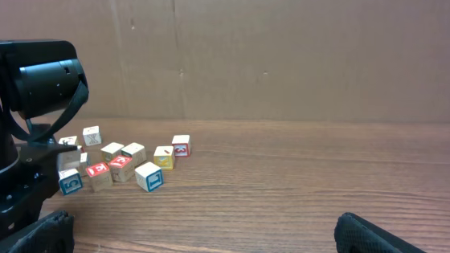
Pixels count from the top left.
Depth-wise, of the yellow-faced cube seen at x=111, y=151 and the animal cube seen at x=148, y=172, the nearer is the animal cube.
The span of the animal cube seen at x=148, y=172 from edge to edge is 41 mm.
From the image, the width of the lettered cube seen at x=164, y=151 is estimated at 36 mm.
